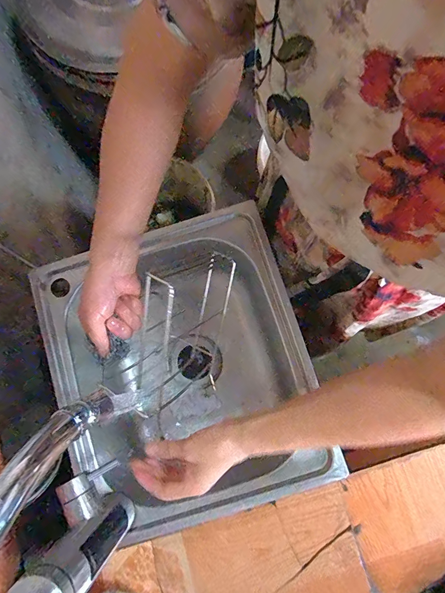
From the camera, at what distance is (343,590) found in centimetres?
46.0

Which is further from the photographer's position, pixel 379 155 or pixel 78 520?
pixel 78 520

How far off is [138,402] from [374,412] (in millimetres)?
463

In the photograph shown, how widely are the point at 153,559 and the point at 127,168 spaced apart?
1.718 ft

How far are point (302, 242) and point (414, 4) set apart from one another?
0.321 metres

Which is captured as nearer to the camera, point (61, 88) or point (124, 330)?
point (124, 330)

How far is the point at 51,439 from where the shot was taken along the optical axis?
0.218 meters

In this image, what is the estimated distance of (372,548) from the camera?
0.474 metres

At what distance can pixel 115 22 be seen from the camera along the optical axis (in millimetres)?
853

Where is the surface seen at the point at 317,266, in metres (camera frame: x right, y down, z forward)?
(0.133, -0.042, 0.471)

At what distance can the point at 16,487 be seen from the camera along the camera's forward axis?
0.189 meters

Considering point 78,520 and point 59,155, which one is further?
point 59,155

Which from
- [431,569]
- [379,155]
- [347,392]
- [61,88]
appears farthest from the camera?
[61,88]

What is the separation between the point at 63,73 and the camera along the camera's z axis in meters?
0.847

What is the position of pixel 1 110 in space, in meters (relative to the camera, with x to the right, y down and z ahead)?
(-0.487, -0.410, 0.765)

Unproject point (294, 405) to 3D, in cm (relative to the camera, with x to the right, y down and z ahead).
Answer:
(8.0, 12.1, 37.3)

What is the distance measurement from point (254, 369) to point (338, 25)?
0.563 m

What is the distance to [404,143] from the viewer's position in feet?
0.687

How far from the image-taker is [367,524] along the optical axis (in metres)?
0.481

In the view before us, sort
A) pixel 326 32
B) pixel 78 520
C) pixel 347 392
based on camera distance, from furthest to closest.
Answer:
1. pixel 78 520
2. pixel 347 392
3. pixel 326 32

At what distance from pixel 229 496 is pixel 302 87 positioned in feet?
1.632

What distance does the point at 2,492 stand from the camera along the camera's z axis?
186 mm

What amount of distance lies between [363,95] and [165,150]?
0.246 metres
